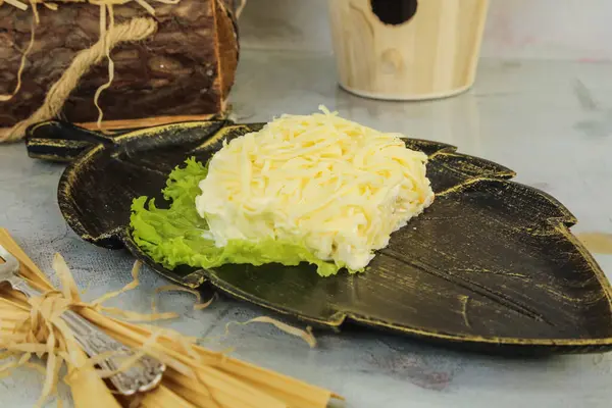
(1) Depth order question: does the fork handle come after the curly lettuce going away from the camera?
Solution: no
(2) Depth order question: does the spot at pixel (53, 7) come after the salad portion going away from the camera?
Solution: yes
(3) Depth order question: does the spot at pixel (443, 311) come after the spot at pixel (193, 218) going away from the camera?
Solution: no
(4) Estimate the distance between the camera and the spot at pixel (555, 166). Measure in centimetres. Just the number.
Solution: 57.7
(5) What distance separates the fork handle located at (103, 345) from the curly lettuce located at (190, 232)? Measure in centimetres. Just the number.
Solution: 9.8
